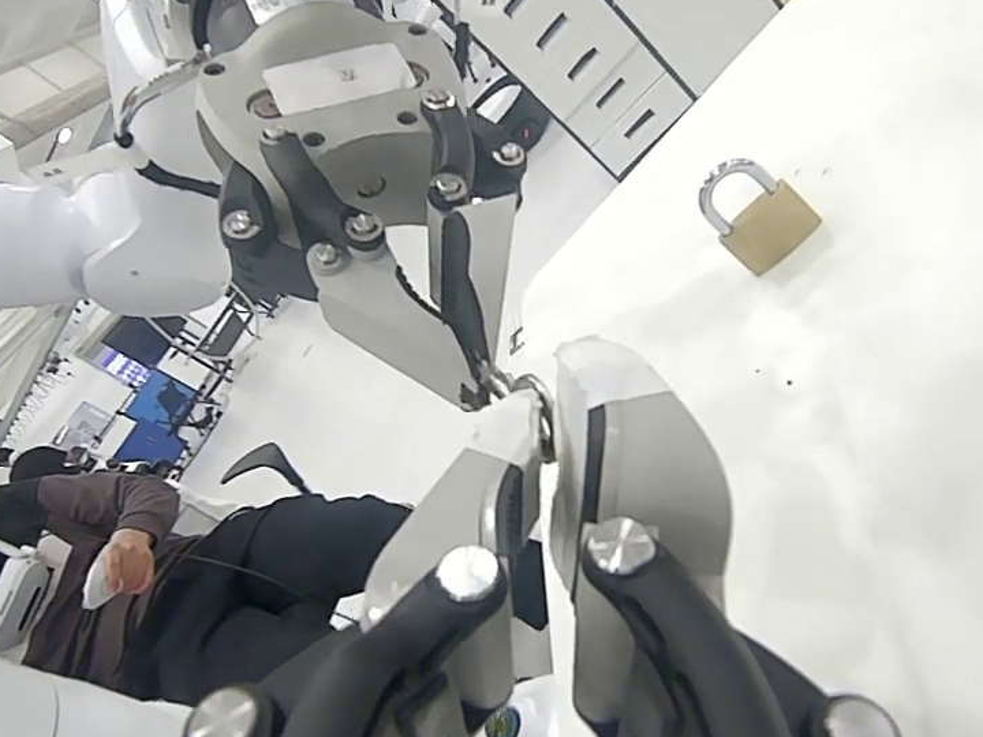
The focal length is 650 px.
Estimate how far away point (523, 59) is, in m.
2.28
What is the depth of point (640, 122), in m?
2.45
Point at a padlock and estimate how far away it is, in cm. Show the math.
Location: (763, 235)
Edges: (722, 242), (782, 181)
Apparent size = sqrt((782 - 722)^2 + (242 - 181)^2) = 86 px
Physical size: about 4.3 cm
Distance = focal length * physical size / apparent size = 650 * 4.3 / 86 = 32.5 cm
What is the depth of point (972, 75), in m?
0.30
